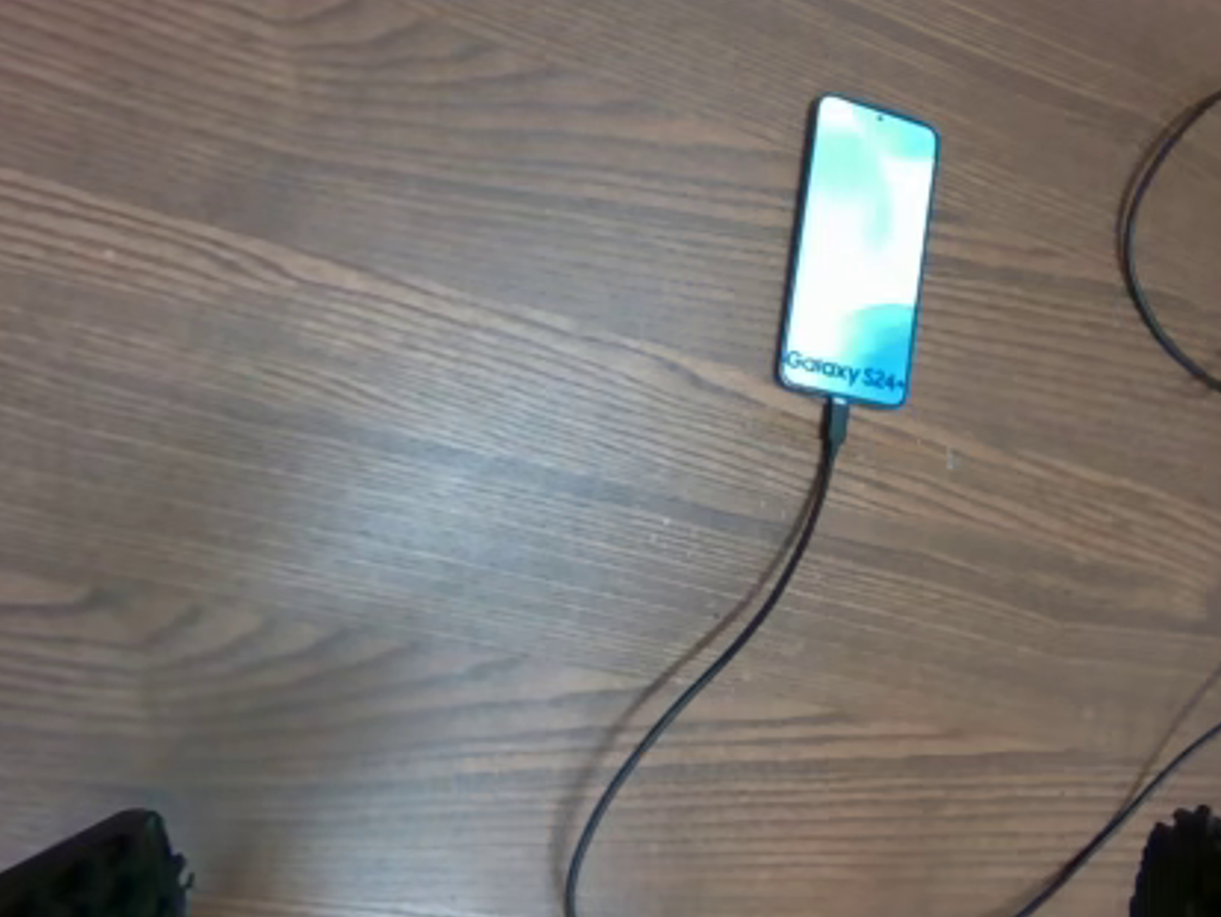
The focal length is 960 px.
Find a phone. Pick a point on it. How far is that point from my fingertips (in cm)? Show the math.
Where the fingertips would meet: at (632, 868), depth ≈ 9.5 cm
Phone: at (847, 349), depth ≈ 49.9 cm
Forward = object depth − fingertip depth = 49.9 − 9.5 = 40.4 cm
Right of the fingertips ≈ 10.8 cm
Down from the fingertips ≈ -12.7 cm
Straight-line distance = √(forward² + right² + down²) = √(40.4² + 10.8² + (-12.7)²) = 43.7 cm
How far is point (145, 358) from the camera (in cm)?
40.3
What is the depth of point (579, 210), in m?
0.462
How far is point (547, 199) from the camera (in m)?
0.458
